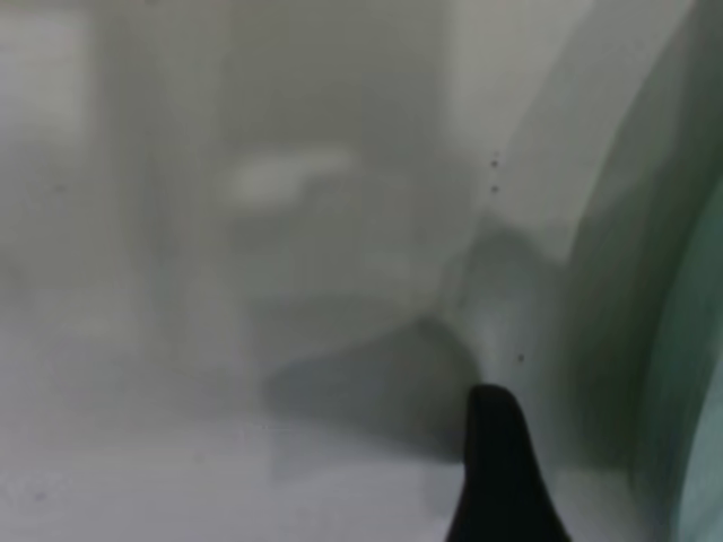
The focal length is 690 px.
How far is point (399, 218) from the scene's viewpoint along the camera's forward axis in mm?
107

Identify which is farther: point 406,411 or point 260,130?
point 406,411

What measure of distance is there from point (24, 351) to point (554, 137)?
0.288 feet

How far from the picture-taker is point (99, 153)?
0.315 ft

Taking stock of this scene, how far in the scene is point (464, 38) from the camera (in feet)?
0.325

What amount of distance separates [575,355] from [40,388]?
0.091m

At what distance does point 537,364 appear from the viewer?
0.423ft

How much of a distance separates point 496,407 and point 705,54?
6.5 cm

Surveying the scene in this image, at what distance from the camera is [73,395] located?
4.30 inches

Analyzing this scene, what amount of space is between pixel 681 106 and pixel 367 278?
58 millimetres

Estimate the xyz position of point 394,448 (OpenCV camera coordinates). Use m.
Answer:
(0.005, 0.031, 0.128)

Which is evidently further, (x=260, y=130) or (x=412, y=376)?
(x=412, y=376)

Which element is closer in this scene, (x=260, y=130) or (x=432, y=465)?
(x=260, y=130)

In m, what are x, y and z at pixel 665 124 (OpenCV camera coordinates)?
(0.048, -0.025, 0.113)

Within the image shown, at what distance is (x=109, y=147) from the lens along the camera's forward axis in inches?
3.78

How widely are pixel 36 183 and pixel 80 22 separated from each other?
2.2 cm

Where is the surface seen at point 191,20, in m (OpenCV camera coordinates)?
(-0.024, -0.034, 0.093)

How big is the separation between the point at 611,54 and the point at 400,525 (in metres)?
0.093

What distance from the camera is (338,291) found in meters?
0.111

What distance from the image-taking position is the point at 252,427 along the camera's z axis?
11.9 centimetres

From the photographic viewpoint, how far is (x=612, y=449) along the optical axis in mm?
136
